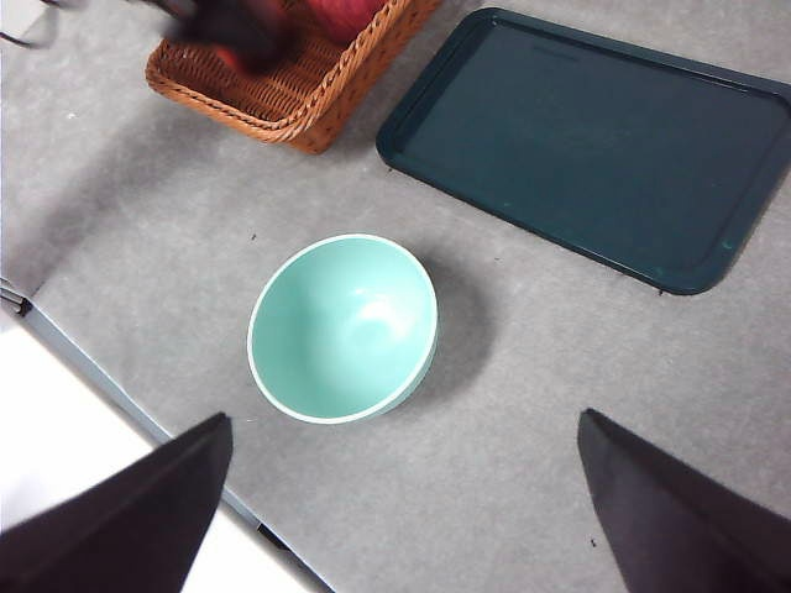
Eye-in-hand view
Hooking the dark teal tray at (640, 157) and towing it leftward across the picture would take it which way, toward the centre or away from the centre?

toward the centre

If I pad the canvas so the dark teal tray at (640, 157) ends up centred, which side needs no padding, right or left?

left

